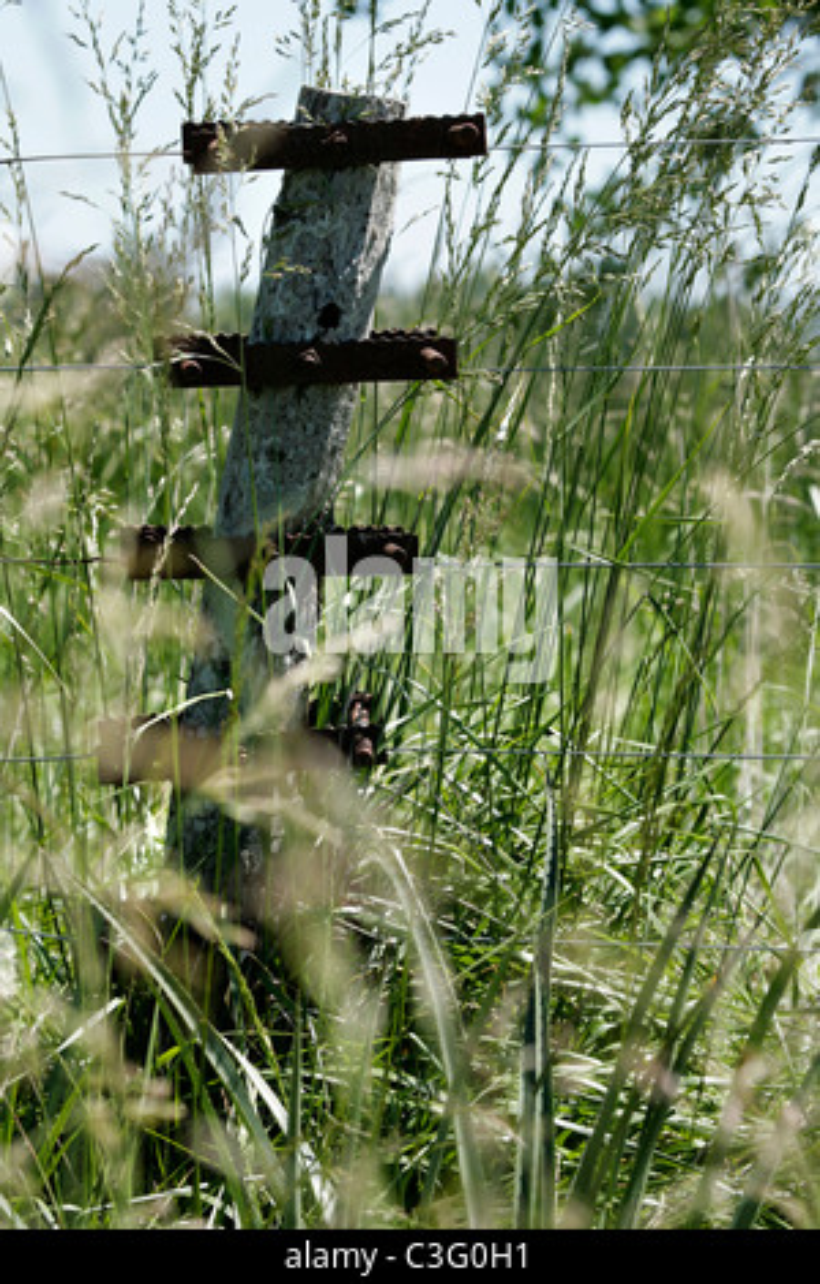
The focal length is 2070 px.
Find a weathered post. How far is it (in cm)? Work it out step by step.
Location: (282, 449)
Edge pixels: (200, 883), (356, 96)
Apparent size = √((356 − 200)² + (883 − 96)²) = 802 px
Actual size ≈ 96.0 cm
Depth = focal length × actual size ÷ apparent size = 2070 × 96.0 ÷ 802 = 247.8 cm
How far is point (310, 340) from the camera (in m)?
2.468
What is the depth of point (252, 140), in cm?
240.4
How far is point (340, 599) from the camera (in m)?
2.809
